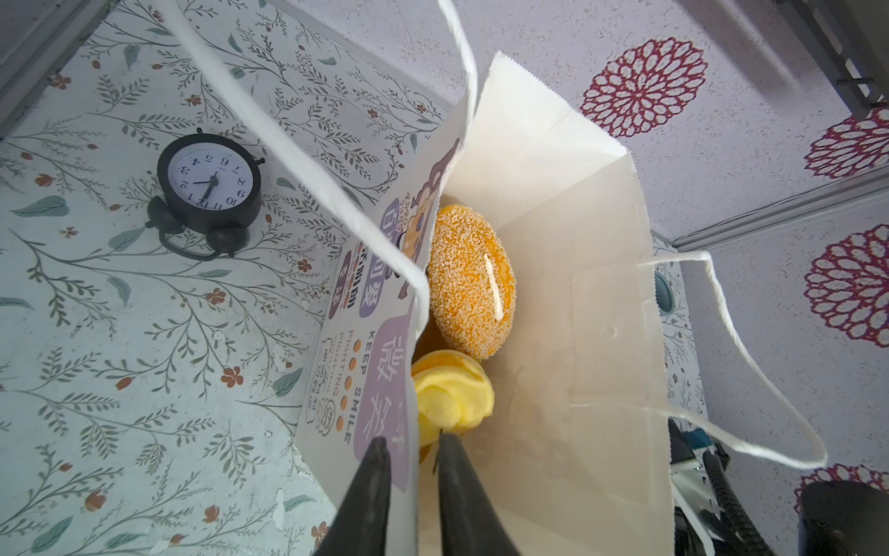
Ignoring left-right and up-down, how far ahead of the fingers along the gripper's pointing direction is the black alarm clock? 26.2 centimeters
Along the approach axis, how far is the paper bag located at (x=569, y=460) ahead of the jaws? 4.7 centimeters
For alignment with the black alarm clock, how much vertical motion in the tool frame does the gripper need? 3.6 centimeters up
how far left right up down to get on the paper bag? 8.4 centimeters right, then 7.4 centimeters down
